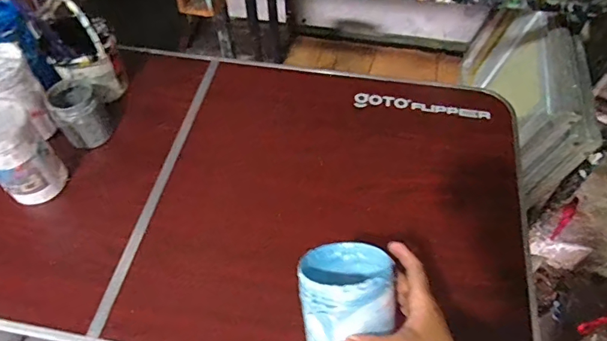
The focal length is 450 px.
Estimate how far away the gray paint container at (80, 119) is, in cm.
80.6
